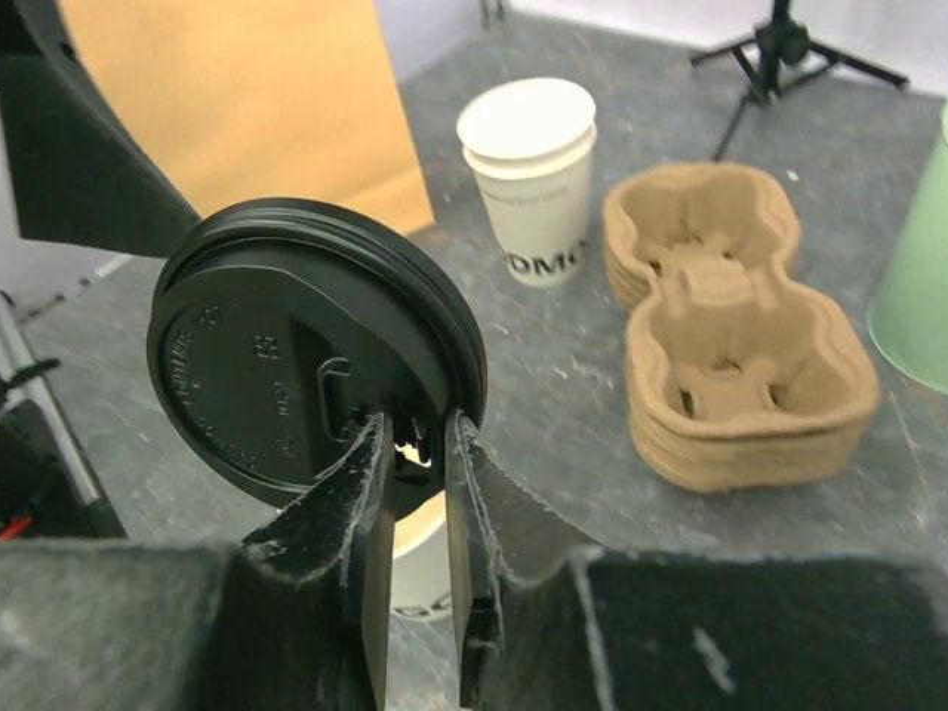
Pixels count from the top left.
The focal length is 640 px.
The brown moulded cup carrier has a width of 0.10 m.
The real-world distance between the black lid at column 314, row 329 and the white paper cup at column 525, row 125 is approximately 0.32 m.
The white paper cup at column 525, row 125 is at a depth of 0.41 m.
In real life, the white paper cup at column 525, row 125 is about 0.14 m long.
The estimated width of the white paper cup at column 525, row 125 is 0.08 m.
